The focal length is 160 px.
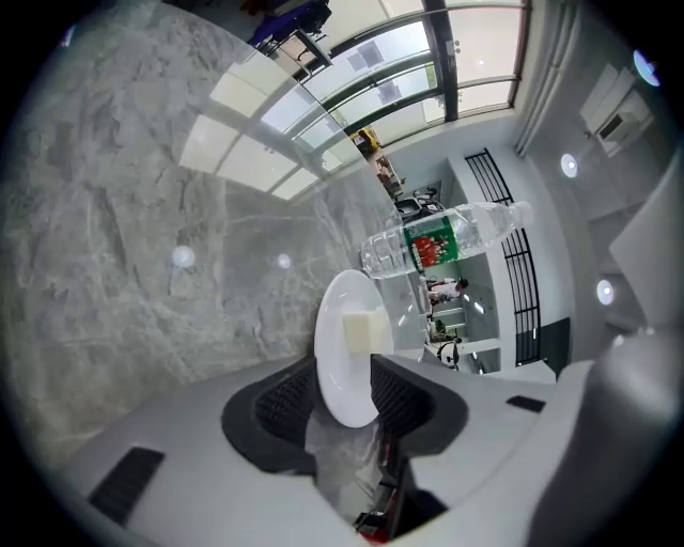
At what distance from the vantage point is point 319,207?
18.5cm

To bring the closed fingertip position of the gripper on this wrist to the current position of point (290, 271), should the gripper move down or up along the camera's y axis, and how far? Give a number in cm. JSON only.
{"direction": "up", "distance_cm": 5.5}

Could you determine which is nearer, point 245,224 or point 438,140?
point 245,224

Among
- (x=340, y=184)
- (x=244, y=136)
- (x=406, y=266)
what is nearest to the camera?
(x=244, y=136)

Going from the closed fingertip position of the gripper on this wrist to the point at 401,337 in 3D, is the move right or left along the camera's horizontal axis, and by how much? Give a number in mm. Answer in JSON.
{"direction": "right", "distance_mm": 116}

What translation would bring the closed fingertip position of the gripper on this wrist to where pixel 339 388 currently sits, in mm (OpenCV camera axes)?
(-13, 51, 18)

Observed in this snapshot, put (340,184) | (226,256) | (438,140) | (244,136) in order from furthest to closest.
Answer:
(438,140) > (340,184) > (244,136) > (226,256)

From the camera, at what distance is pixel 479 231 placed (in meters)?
0.17

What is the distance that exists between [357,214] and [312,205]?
132mm

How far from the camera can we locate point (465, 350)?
377.2 centimetres

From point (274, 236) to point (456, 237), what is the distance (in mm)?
202

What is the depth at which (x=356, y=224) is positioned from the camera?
26.8 centimetres

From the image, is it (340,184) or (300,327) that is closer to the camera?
(300,327)

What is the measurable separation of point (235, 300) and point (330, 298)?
0.270 ft

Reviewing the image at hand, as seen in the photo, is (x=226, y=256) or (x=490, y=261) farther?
(x=490, y=261)

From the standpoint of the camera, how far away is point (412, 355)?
0.38m

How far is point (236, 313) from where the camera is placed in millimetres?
83

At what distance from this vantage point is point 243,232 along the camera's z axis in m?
0.10

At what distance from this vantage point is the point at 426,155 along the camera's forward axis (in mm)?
3622

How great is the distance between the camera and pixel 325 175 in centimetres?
22.2

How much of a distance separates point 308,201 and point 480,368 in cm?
715.1

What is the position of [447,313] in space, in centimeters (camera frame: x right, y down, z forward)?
(440.7, 172.9, 613.4)

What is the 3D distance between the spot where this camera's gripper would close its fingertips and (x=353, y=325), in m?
0.05

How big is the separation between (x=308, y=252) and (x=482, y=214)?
0.706 ft

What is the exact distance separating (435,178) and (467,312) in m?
5.44

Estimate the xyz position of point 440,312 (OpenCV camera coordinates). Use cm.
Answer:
(414.2, 168.7, 623.7)

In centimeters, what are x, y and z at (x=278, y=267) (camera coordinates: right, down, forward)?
(-5.0, -0.4, 11.6)
